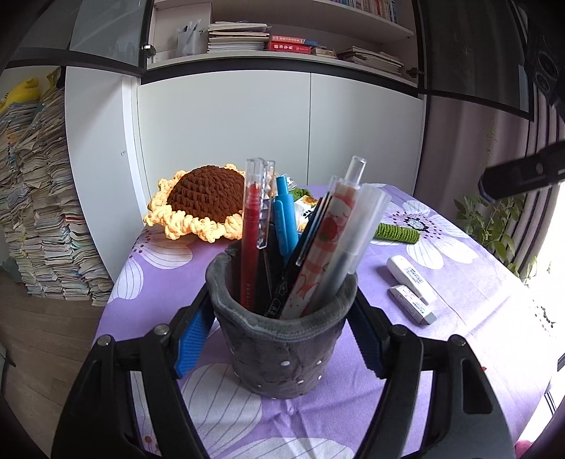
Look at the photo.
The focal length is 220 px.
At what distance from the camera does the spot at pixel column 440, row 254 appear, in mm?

268

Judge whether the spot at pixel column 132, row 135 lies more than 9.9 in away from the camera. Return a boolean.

True

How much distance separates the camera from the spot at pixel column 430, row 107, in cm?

68.1

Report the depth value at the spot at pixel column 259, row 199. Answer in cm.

10.0

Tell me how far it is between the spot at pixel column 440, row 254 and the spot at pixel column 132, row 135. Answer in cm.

77.1

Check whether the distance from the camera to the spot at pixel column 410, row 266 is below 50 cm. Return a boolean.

True

